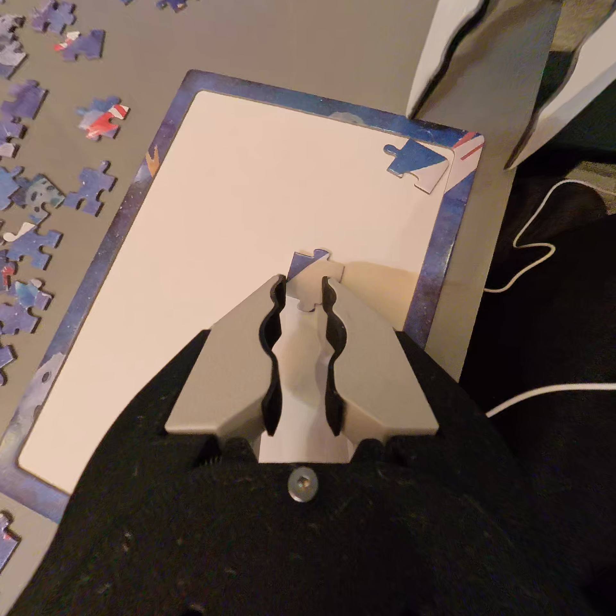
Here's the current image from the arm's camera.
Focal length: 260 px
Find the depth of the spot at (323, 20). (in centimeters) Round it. 19 cm
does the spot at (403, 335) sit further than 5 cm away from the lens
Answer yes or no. Yes
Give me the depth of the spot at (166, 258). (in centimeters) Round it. 17 cm
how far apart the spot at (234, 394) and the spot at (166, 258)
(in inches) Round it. 5 in
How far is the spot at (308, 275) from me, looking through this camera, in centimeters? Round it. 15 cm
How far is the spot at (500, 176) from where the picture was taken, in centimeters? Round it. 16 cm
